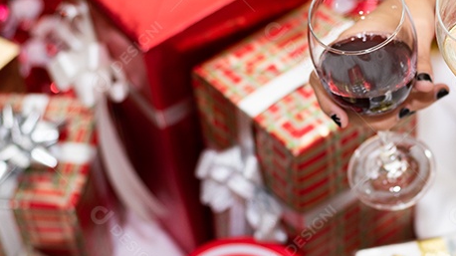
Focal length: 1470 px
Prompt: What depth does the camera see the white ribbon @ (96, 93) at? Use a full sentence.
Response: Relative to the camera, the white ribbon @ (96, 93) sits at a depth of 50.5 in.

Prompt: depth of the gift box @ (176, 15)
Use a full sentence.
Response: The gift box @ (176, 15) appears at a camera distance of 47.1 in.

